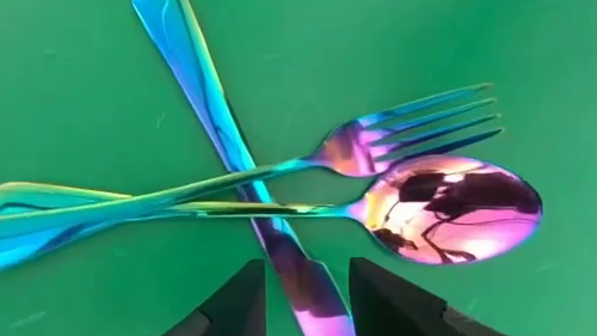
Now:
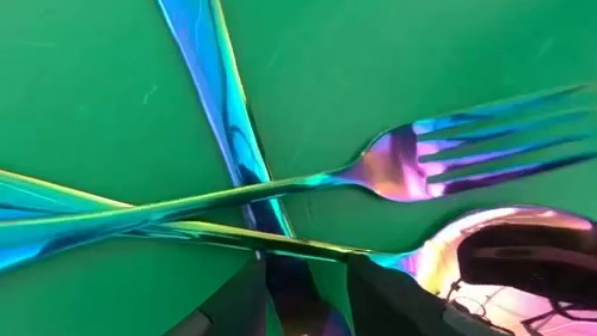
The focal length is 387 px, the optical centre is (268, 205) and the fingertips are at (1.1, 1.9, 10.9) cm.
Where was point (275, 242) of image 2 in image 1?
[262, 209]
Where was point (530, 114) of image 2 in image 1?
[438, 109]
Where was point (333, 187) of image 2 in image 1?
[304, 168]
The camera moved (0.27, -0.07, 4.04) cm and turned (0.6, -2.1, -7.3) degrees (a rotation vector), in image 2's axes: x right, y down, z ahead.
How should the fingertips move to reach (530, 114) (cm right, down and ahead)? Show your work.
Match in image 1: (438, 109)
Lens distortion: small
Corrected for the turn = (438, 109) rotated by (-0.6, 2.1, 7.3) degrees = (466, 135)
Parallax in x = 466 − 530 = -64 px
Pixels from centre = 466 − 268 = 198 px
Depth = (focal length × move right − pixels from centre × move ahead) / parallax = (387 × 0.27 − 198 × 4.04) / (-64) = (104.49 − 799.92) / (-64) = -695.43 / (-64) = 10.9 cm
Right of the camera = (x − centre x) × depth / focal length = (530 − 268) × 10.9 / 387 = 7.4 cm
Down from the camera = (y − centre y) × depth / focal length = (114 − 205) × 10.9 / 387 = -2.6 cm
From the fingertips = (right, down, depth) − fingertips = (7.4, -2.6, 10.9) − (1.1, 1.9, 10.9) = (6.3, -4.5, 0.0) cm
Between the fingers? no
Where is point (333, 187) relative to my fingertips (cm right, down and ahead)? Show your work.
Match in image 1: (304, 168)
Lens distortion: small
Corrected for the turn = (304, 168) rotated by (-0.6, 2.1, 7.3) degrees = (322, 178)
Parallax in x = 322 − 333 = -11 px
Pixels from centre = 322 − 268 = 54 px
Depth = (focal length × move right − pixels from centre × move ahead) / parallax = (387 × 0.27 − 54 × 4.04) / (-11) = (104.49 − 218.16) / (-11) = -113.67 / (-11) = 10.3 cm
Right of the camera = (x − centre x) × depth / focal length = (333 − 268) × 10.3 / 387 = 1.7 cm
Down from the camera = (y − centre y) × depth / focal length = (187 − 205) × 10.3 / 387 = -0.5 cm
From the fingertips = (right, down, depth) − fingertips = (1.7, -0.5, 10.3) − (1.1, 1.9, 10.9) = (0.6, -2.4, -0.6) cm
Between the fingers? no
